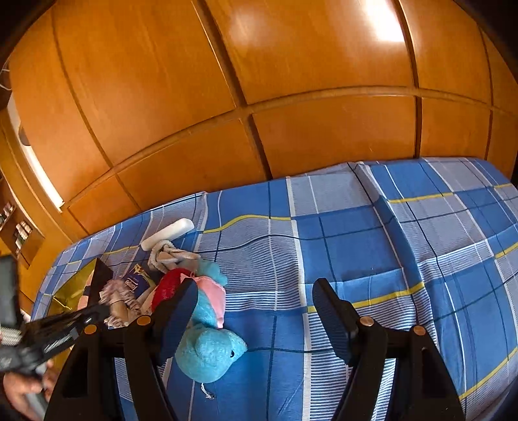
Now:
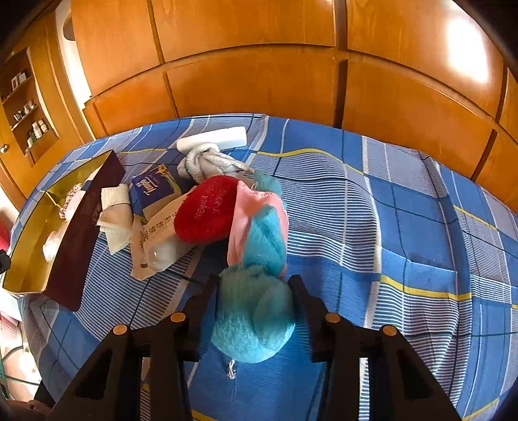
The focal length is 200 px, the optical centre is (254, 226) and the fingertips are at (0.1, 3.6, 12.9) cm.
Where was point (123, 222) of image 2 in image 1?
[122, 316]
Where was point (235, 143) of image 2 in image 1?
[185, 230]
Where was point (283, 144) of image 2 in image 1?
[220, 218]
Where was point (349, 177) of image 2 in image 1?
[273, 231]
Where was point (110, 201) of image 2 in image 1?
[108, 301]
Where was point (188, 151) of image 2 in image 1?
[150, 251]
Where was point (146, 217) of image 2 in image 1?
[136, 309]
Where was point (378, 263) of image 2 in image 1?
[303, 298]
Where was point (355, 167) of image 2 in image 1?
[282, 215]
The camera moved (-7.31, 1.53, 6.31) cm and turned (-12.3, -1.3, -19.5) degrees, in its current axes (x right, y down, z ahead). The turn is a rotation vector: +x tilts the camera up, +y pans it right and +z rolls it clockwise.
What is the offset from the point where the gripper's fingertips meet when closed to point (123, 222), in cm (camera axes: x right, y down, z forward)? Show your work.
Same point in image 1: (122, 316)
Lens distortion: too large to triangulate
Estimated depth ≈ 19.3 cm
Right of the camera ≈ -14.9 cm
Down from the camera ≈ -0.5 cm
From the fingertips = (right, down, depth) - fingertips = (-14.9, -0.5, 19.3) - (0.1, 3.6, 12.9) = (-15.0, -4.1, 6.4) cm
Between the fingers? no
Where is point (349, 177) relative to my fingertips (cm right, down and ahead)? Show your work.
Same point in image 1: (273, 231)
Lens distortion: too large to triangulate
Estimated depth ≈ 21.0 cm
Right of the camera ≈ 11.2 cm
Down from the camera ≈ -5.7 cm
From the fingertips = (right, down, depth) - fingertips = (11.2, -5.7, 21.0) - (0.1, 3.6, 12.9) = (11.1, -9.3, 8.1) cm
Between the fingers? no
